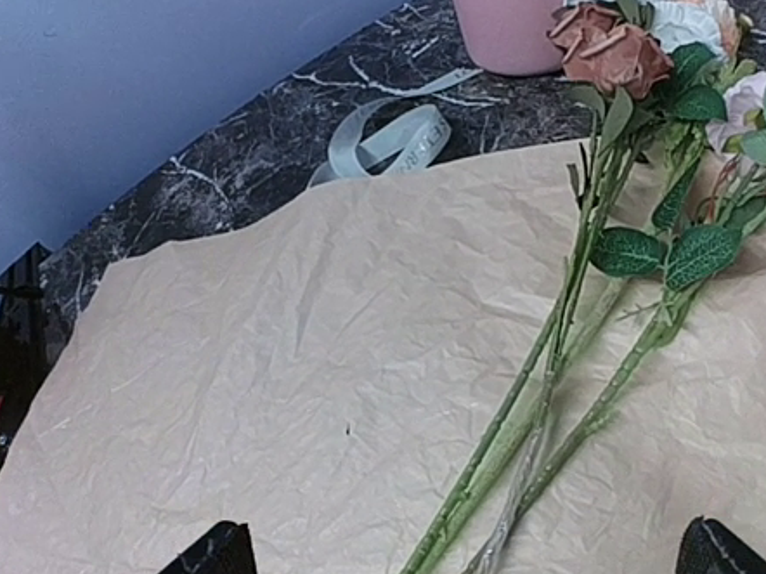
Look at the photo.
Operator: Gripper needs to line up with the paper wrap at (293, 377). Right or left?
Robot: left
Operator: If the camera-carrying gripper advances 9 centimeters, do the fingertips stop short of the point even with the paper wrap at (293, 377)? (yes/no)
Robot: yes
